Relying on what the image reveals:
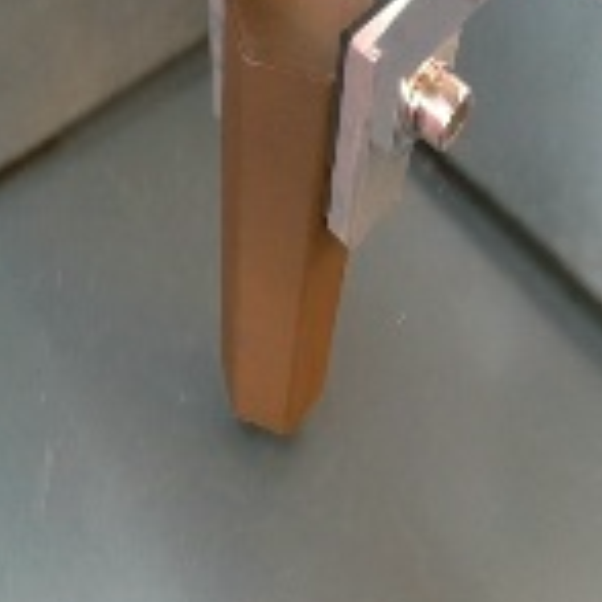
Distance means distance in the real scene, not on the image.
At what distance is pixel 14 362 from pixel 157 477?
59 millimetres

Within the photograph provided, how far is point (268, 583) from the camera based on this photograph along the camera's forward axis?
7.42 inches

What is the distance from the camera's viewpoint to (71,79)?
25.1 cm

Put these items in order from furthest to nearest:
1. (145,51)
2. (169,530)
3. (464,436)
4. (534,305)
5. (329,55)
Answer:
(145,51), (534,305), (464,436), (169,530), (329,55)

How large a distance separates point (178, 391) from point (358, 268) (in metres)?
0.077

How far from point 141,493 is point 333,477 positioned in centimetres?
6.0

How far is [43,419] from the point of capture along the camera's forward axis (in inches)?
7.96

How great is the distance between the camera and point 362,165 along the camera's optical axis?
0.129 meters

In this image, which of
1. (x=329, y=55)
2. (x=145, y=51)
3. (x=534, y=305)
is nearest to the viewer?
(x=329, y=55)

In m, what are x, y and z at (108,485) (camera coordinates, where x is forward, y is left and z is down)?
(0.195, 0.059, 0.043)

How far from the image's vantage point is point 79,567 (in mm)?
184

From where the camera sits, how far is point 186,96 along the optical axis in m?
0.276

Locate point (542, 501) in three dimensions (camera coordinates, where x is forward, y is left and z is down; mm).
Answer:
(211, -77, 48)

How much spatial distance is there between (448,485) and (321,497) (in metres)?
0.041

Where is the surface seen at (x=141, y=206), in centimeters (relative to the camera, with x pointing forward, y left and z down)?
(24.6, 6.2, -2.8)

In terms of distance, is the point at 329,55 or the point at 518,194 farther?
the point at 518,194

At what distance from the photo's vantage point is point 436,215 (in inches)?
10.28

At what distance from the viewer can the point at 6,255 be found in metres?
0.229

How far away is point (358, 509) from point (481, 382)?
0.058m

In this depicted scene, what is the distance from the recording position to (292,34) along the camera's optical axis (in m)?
0.130

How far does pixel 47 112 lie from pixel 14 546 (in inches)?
5.02

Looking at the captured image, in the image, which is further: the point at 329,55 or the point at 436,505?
the point at 436,505
